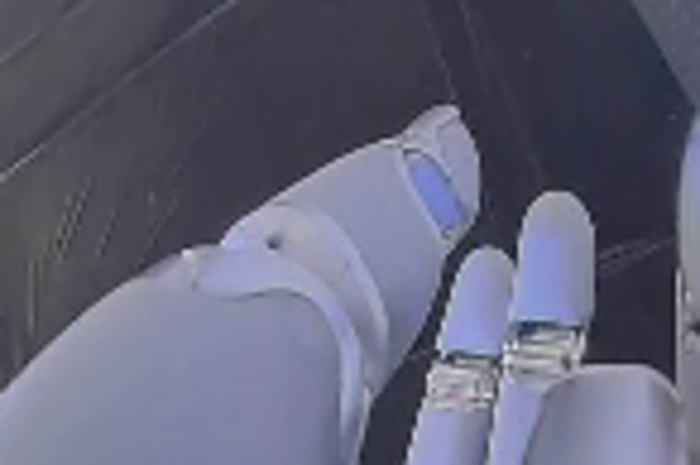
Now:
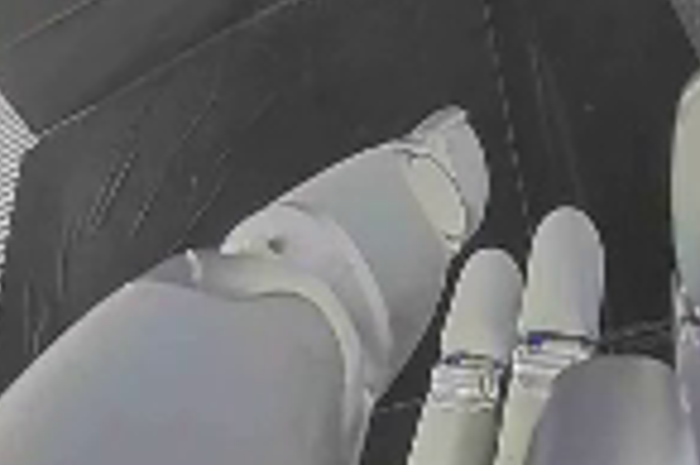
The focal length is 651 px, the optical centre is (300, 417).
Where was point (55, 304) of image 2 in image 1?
[27, 338]
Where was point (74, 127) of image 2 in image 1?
[28, 166]
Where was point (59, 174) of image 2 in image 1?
[19, 214]
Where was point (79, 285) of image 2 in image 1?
[50, 315]
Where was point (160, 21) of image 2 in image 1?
[101, 49]
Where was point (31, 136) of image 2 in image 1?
out of view
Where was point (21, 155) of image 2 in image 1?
out of view
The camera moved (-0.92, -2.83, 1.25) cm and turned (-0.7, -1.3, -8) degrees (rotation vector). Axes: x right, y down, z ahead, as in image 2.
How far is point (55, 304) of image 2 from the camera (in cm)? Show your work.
In image 1: (27, 338)
Lens distortion: too large to triangulate
Estimated depth ≈ 115.6 cm
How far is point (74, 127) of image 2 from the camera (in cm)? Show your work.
In image 1: (28, 166)
Lens distortion: too large to triangulate
Estimated depth ≈ 136.3 cm
